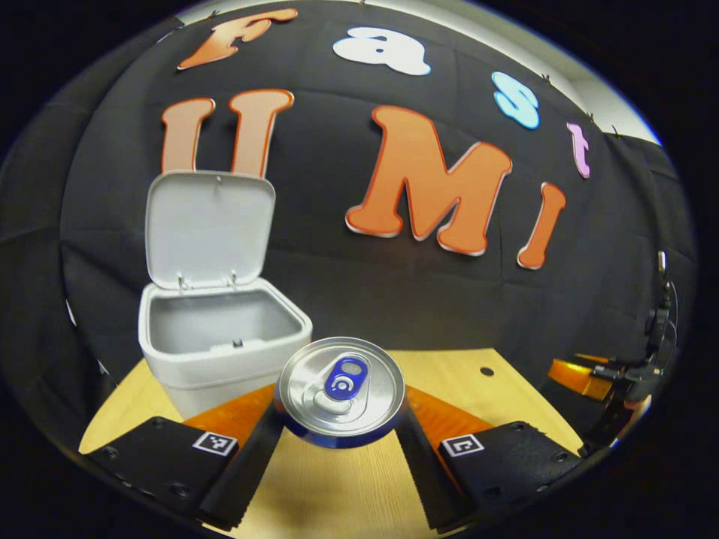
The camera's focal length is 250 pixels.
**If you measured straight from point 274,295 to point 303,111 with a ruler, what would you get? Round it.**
Roughly 37 centimeters in a straight line.

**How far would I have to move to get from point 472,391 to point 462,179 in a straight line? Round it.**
Close to 51 centimeters.

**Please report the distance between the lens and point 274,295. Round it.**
The depth is 38 centimeters.

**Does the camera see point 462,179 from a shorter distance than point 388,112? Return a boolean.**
false

